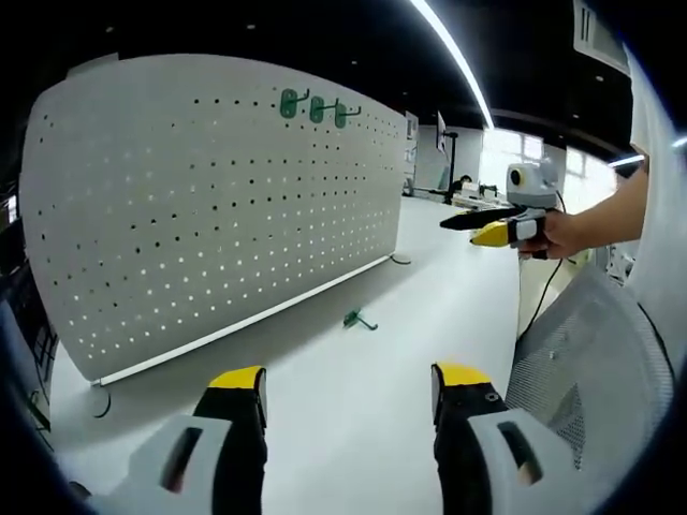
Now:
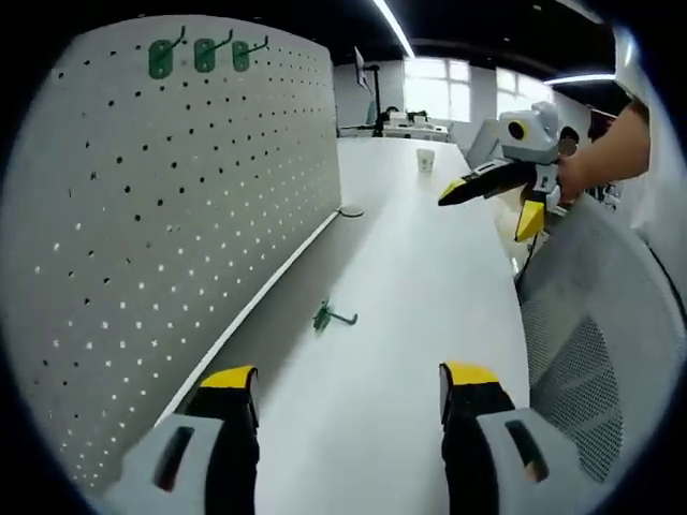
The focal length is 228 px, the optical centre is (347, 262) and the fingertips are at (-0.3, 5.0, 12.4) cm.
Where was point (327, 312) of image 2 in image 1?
[356, 316]
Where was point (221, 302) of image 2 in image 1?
[270, 288]
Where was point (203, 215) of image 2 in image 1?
[275, 222]
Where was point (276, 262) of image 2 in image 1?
[321, 278]
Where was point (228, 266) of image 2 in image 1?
[282, 266]
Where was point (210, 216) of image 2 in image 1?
[281, 225]
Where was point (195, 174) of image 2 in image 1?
[280, 192]
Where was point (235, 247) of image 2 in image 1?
[293, 254]
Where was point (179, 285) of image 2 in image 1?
[236, 265]
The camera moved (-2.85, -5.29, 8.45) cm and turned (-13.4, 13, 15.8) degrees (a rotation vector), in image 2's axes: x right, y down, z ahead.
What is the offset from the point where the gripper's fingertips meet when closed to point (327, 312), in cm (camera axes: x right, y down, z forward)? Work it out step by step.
In image 1: (356, 316)
Lens distortion: small
Corrected for the turn = (356, 316) rotated by (13.4, -13, -15.8) degrees = (312, 265)
Disparity in y = 265 - 312 = -47 px
Pixels from centre = 265 - 262 = 3 px
Depth = (focal length * move down - pixels from centre * move ahead) / disparity = (228 * (-5.29) - 3 * 8.45) / (-47) = (-1206.12 - 25.35) / (-47) = -1231.47 / (-47) = 26.2 cm
Right of the camera = (x - centre x) * depth / focal length = (327 - 347) * 26.2 / 228 = -2.3 cm
Down from the camera = (y - centre y) * depth / focal length = (312 - 262) * 26.2 / 228 = 5.7 cm
From the fingertips = (right, down, depth) - fingertips = (-2.3, 5.7, 26.2) - (-0.3, 5.0, 12.4) = (-2.0, 0.7, 13.8) cm
If I closed now, would that point be between the fingertips? no
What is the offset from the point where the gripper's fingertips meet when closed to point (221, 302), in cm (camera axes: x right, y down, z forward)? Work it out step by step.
In image 1: (270, 288)
Lens distortion: too large to triangulate
Depth by eye ~ 23.2 cm
Right of the camera ~ -14.5 cm
Down from the camera ~ 4.6 cm
From the fingertips = (right, down, depth) - fingertips = (-14.5, 4.6, 23.2) - (-0.3, 5.0, 12.4) = (-14.2, -0.4, 10.8) cm
If I closed now, would that point be between the fingertips? no
